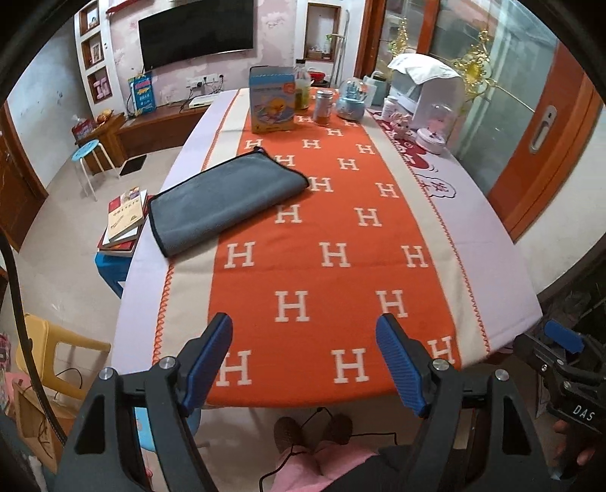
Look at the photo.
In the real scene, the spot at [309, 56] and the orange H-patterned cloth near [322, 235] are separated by 213.0cm, point to point.
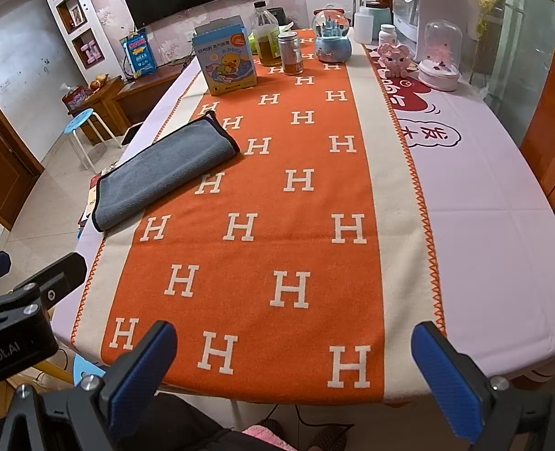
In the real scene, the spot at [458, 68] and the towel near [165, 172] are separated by 70.5cm, point to point.
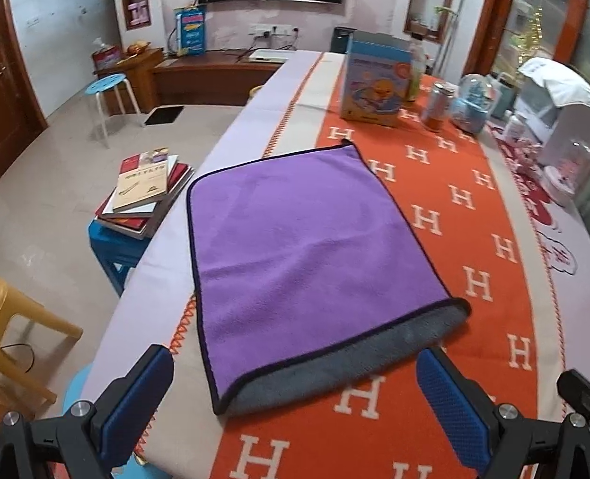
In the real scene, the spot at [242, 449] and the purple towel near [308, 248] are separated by 23.4cm, point to point.
